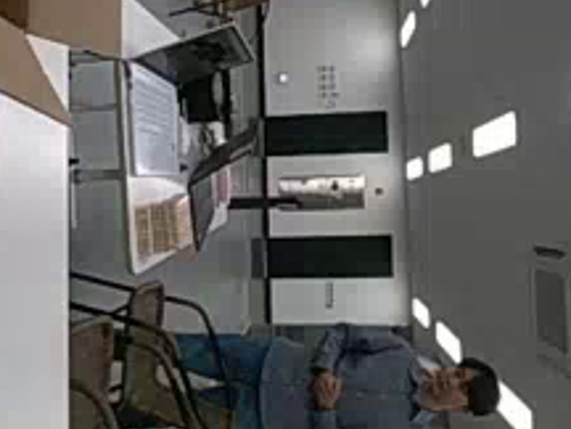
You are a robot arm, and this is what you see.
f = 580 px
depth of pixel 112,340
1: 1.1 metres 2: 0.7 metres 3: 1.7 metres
3: 1.7 metres
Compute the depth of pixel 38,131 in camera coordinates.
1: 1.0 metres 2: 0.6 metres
2: 0.6 metres
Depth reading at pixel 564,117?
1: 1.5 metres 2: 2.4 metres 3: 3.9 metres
3: 3.9 metres
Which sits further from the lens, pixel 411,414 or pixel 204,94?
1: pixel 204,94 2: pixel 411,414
2: pixel 411,414
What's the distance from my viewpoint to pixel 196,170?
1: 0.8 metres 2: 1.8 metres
2: 1.8 metres
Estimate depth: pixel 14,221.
0.5 metres
